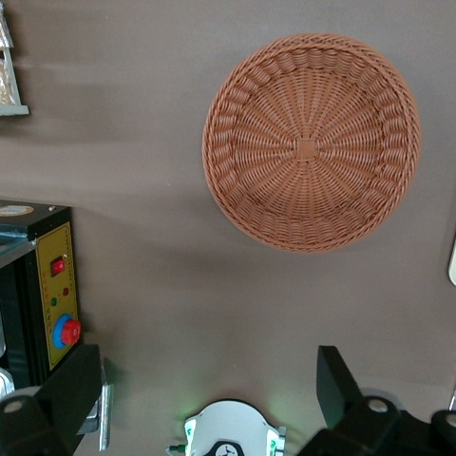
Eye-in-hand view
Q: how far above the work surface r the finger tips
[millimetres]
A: 439mm.
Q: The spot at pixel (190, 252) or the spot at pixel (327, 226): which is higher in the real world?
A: The spot at pixel (327, 226).
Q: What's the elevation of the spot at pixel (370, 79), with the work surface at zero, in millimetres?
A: 38mm.
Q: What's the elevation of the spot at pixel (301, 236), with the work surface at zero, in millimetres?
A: 38mm.
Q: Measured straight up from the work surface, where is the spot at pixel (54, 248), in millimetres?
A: 65mm.
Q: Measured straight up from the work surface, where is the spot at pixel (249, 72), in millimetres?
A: 46mm.
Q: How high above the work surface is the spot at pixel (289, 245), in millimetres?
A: 54mm.
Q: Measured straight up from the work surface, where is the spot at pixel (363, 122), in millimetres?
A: 16mm.
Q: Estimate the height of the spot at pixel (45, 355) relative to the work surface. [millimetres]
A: 119mm.
